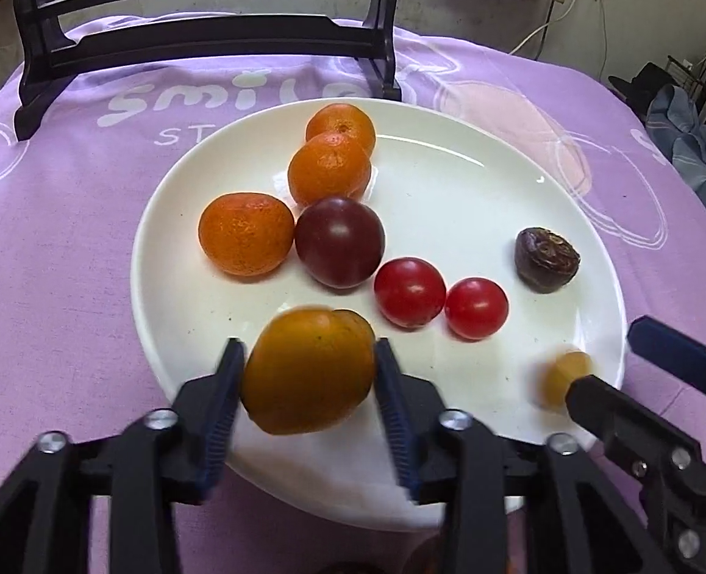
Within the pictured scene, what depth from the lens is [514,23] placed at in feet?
2.599

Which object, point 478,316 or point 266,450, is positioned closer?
point 266,450

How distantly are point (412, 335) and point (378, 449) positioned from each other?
2.22 inches

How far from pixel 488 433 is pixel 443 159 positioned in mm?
209

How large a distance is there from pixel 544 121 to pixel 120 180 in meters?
0.381

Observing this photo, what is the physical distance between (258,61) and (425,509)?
37.5 cm

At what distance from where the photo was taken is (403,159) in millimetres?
242

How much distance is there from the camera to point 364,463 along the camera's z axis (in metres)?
0.134

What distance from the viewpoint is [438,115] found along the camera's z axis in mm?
244

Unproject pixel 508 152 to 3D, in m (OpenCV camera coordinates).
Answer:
(0.112, -0.092, 0.237)

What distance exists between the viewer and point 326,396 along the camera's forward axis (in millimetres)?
104

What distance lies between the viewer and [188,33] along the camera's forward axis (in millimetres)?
260

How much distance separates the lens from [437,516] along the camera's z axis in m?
0.104

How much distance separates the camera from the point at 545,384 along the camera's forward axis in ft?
0.499

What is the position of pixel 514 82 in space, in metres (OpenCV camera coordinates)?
(0.196, -0.230, 0.361)

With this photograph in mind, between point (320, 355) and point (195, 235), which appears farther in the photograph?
point (195, 235)

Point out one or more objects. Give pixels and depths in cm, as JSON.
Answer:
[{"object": "orange fruit", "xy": [308, 371], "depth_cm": 10.1}, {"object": "white plate", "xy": [465, 173], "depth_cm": 24.3}, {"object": "brown wrinkled fruit", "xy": [546, 259], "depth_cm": 18.5}, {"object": "small yellow fruit", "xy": [564, 376], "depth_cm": 14.3}, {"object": "dark plum", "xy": [340, 241], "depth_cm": 15.7}]

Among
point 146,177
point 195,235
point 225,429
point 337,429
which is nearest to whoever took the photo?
point 225,429
